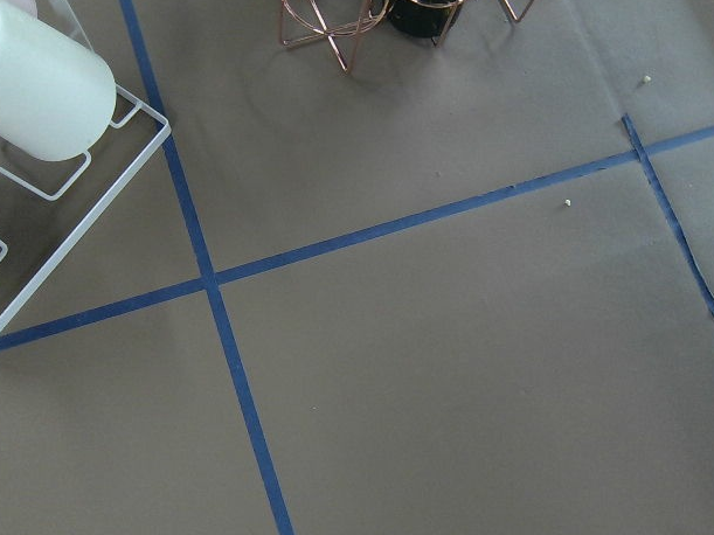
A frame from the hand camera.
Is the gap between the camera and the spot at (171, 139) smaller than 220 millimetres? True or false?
False
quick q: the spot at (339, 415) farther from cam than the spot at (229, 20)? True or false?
False
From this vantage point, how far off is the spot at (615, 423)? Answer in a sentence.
From the lens, the spot at (615, 423) is about 437 millimetres away.
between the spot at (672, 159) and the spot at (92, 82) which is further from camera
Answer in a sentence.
Given the spot at (672, 159) and the spot at (92, 82), the farther one from the lens is the spot at (672, 159).
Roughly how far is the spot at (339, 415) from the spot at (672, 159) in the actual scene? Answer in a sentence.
Going straight from the spot at (339, 415) to the spot at (672, 159) covers 385 millimetres.
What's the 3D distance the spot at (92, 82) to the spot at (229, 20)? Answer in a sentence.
The distance separating the spot at (92, 82) and the spot at (229, 20) is roughly 187 millimetres.
